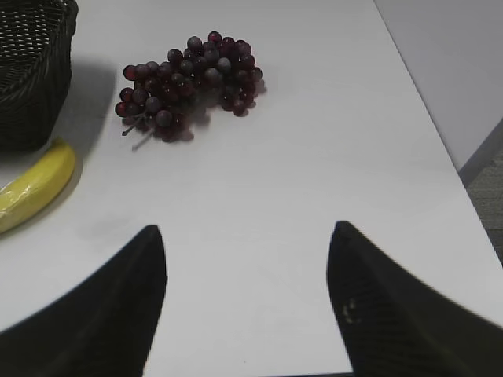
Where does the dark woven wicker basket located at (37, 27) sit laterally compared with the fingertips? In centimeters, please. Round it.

23 cm to the left

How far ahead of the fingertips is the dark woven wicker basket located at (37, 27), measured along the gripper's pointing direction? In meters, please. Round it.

0.37 m

